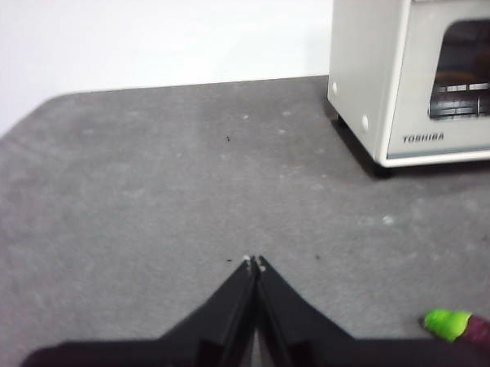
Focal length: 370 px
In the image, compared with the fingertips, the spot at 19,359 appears lower.
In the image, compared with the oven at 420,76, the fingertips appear lower.
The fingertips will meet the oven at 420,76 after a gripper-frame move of 146mm right, 54mm up and 242mm forward.
